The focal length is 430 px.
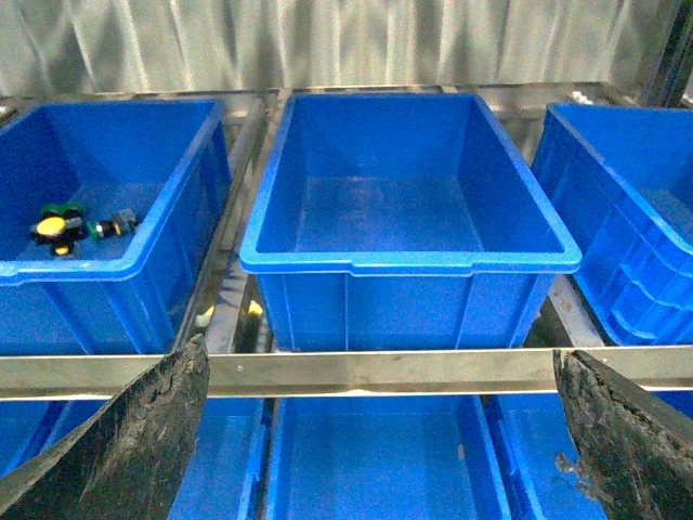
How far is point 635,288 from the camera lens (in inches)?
19.87

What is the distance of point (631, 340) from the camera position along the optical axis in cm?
50.8

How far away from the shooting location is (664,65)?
3.376 ft

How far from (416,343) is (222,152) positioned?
0.468 meters

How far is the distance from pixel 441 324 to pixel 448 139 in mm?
459

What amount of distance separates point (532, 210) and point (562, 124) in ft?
0.935

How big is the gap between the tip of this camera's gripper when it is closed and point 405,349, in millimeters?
432

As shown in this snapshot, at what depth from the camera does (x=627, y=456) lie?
7.8cm

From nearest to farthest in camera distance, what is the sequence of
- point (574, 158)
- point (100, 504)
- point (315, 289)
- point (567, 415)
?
point (100, 504) → point (567, 415) → point (315, 289) → point (574, 158)

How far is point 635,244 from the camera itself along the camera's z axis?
507 millimetres

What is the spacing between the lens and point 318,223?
2.479 ft

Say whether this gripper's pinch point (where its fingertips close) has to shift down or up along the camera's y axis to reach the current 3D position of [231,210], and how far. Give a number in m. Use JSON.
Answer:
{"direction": "up", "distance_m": 0.116}

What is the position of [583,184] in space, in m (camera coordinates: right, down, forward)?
(0.351, -0.118, 0.635)

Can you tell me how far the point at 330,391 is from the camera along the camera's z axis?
0.506m

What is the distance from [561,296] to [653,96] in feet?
2.733

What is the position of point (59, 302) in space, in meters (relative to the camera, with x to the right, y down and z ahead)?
(-0.301, 0.040, 0.449)

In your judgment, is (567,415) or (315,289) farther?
(315,289)

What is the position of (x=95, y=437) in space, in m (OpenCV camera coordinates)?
(-0.040, 0.028, 0.069)

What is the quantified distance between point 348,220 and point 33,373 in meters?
0.496

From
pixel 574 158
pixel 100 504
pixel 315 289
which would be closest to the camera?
pixel 100 504

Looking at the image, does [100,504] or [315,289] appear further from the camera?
[315,289]

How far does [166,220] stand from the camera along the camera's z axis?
48.4 centimetres

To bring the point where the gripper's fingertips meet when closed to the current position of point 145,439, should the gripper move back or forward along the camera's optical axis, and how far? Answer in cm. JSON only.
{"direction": "back", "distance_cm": 2.5}

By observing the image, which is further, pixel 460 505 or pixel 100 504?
pixel 460 505

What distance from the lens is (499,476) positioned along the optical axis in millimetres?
711

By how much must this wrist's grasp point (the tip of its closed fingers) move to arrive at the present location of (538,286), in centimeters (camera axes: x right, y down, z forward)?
(18.8, 0.0, 33.6)

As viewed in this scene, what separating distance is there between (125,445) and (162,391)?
0.040 ft
